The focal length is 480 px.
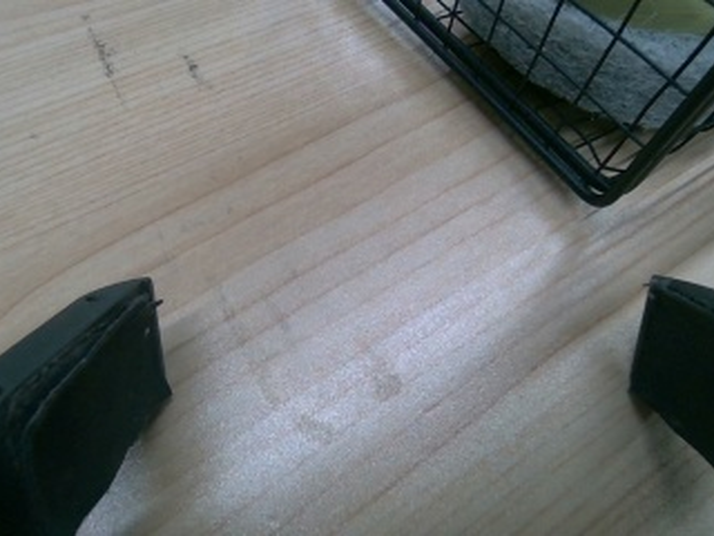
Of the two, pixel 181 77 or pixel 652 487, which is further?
pixel 181 77

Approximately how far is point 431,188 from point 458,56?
0.135ft

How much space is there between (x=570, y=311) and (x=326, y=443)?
59mm

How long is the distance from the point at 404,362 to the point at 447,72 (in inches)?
3.37

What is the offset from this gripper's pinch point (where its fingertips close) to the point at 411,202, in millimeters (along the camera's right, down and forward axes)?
(6, -22, 5)

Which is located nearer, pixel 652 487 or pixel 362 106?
pixel 652 487

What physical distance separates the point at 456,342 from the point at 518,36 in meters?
0.078

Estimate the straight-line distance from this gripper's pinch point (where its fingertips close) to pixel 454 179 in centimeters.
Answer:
3.4

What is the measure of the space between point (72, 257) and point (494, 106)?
10.9 cm

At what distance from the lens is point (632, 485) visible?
9.2 centimetres

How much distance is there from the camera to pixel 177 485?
8.9 cm

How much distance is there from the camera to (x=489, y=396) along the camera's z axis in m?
0.098

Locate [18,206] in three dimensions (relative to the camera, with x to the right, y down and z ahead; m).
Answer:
(-0.081, -0.015, 0.113)

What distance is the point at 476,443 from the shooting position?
0.309 feet

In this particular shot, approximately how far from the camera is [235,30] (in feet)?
0.469

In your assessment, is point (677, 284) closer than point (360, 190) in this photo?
Yes

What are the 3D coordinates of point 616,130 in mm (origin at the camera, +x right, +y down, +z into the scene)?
(69, -36, 129)

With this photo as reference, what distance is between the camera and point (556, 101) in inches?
5.21

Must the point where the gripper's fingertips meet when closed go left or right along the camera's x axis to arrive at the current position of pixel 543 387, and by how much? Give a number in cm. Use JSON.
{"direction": "right", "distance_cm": 3.0}

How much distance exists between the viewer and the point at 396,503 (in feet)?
0.292

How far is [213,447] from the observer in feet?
0.301

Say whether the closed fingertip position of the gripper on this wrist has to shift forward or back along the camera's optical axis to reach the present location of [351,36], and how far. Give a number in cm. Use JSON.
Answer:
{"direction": "forward", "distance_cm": 3.0}

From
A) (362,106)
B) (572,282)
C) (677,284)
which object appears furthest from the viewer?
(362,106)

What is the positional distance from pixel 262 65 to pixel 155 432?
101 mm

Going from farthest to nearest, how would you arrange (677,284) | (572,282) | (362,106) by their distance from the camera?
(362,106) → (572,282) → (677,284)

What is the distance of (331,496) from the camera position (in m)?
0.089

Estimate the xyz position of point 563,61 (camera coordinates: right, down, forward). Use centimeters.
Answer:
(4.9, -4.9, 11.6)
